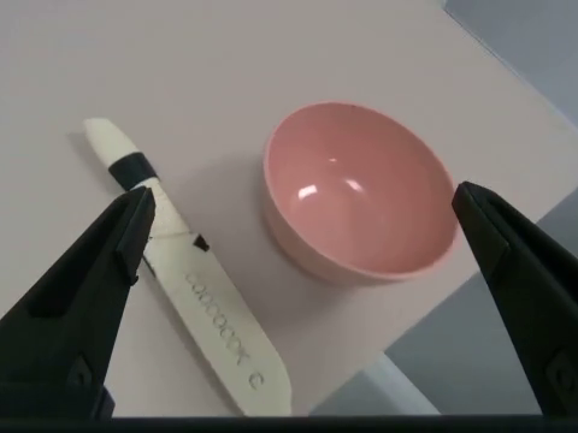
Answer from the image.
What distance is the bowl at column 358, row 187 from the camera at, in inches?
That's 13.8 in.
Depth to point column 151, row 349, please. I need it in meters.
Point column 151, row 349 sits about 0.253 m away.
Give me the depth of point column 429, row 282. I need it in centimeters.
Depth: 34.6 cm.
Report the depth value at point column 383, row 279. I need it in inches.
The depth is 9.6 in.
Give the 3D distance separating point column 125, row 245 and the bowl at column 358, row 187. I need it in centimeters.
Best guess: 27.3 cm.
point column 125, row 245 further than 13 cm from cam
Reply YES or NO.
NO.
